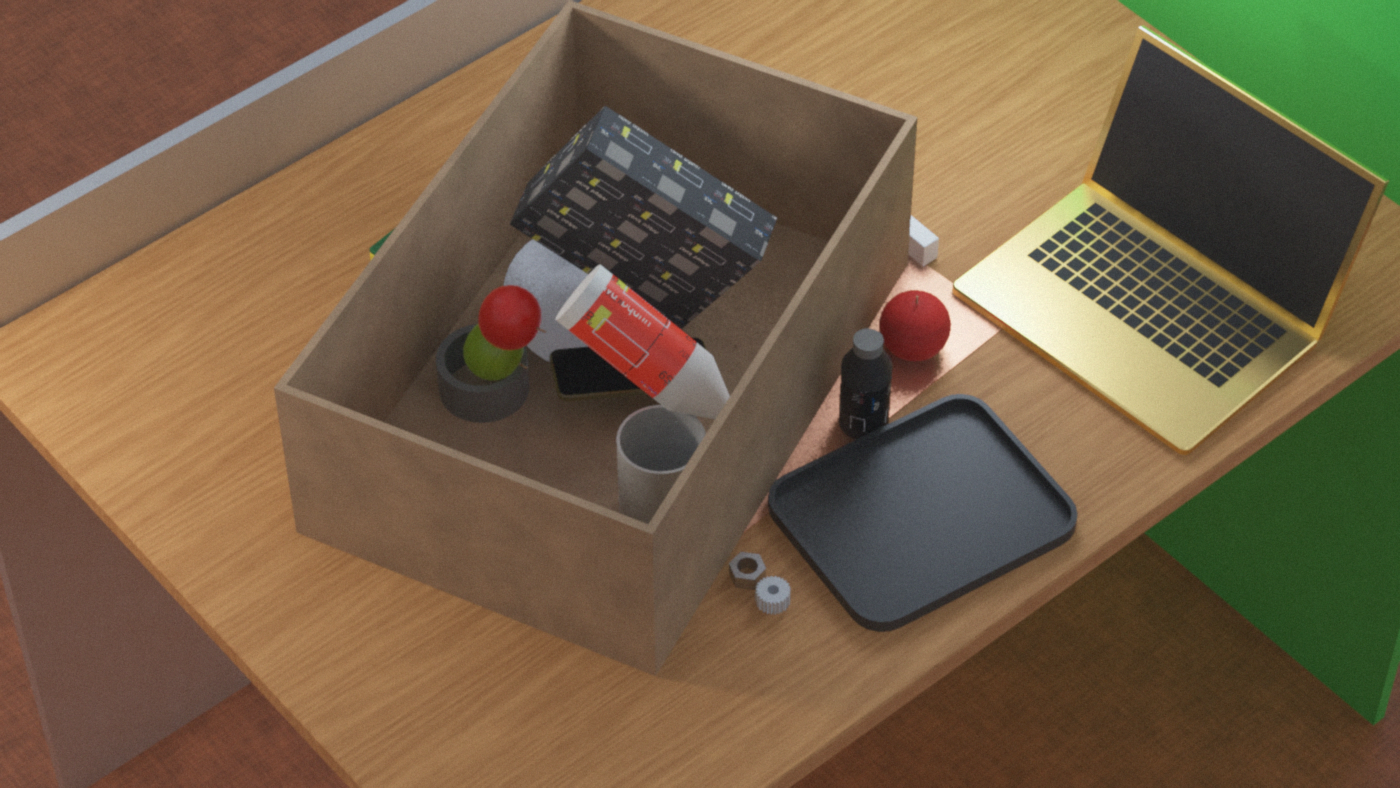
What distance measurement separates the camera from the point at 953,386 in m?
3.33

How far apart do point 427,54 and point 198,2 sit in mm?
1446

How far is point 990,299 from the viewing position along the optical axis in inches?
133.55

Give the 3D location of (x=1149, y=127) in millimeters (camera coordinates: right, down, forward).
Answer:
(477, -283, 3421)

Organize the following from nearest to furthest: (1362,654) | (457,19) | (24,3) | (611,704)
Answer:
1. (611,704)
2. (457,19)
3. (1362,654)
4. (24,3)

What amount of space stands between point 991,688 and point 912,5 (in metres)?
0.92

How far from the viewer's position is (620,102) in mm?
3455

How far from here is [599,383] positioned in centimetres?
325.8

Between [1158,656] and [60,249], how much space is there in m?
1.55

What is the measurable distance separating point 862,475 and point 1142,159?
1.616ft

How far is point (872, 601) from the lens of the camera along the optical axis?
123.80 inches

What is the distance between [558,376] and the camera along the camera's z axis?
3.27m

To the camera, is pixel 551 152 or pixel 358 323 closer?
pixel 358 323

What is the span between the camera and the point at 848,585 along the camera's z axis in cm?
315.7

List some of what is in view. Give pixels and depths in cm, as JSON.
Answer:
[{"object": "laptop", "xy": [1184, 250], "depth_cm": 343.7}, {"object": "bottle", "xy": [644, 345], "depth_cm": 310.0}]

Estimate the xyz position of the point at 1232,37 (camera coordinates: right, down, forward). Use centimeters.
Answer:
(59.2, -39.6, 358.0)

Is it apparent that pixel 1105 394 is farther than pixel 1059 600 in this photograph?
No

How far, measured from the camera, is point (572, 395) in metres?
3.24
